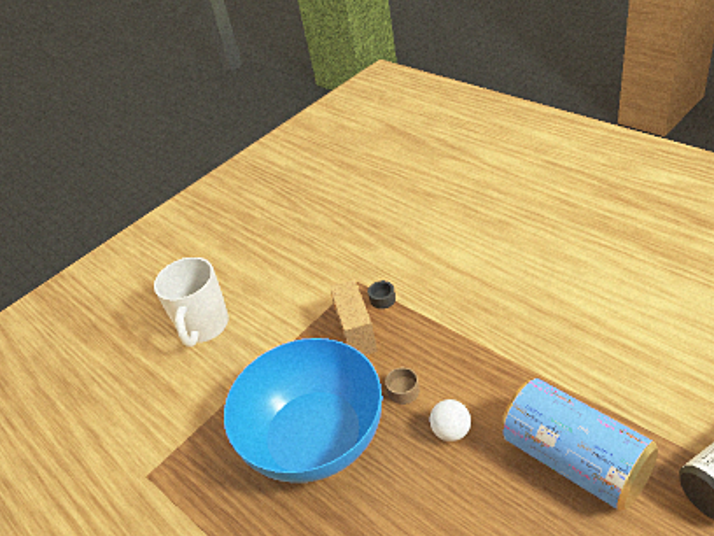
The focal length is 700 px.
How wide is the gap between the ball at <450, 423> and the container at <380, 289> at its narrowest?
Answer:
169 millimetres
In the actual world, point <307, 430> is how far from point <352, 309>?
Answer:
141 millimetres
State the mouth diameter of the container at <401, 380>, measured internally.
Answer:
31 millimetres
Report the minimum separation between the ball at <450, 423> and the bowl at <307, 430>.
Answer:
49 millimetres
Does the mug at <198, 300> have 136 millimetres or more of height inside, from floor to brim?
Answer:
no
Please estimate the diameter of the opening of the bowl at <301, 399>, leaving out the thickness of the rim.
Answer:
156 millimetres
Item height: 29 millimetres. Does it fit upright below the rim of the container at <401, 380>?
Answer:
no
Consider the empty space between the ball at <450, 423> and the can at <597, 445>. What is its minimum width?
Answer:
32 millimetres
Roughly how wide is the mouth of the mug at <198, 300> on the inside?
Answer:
68 millimetres
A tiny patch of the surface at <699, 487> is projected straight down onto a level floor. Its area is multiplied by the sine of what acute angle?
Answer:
1 degree
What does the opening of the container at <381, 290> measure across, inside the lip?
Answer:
26 millimetres
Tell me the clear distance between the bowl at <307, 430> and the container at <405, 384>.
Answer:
20 millimetres
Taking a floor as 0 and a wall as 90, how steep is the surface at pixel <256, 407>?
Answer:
52 degrees
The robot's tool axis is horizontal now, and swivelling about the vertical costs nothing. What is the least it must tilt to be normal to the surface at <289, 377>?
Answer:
37 degrees
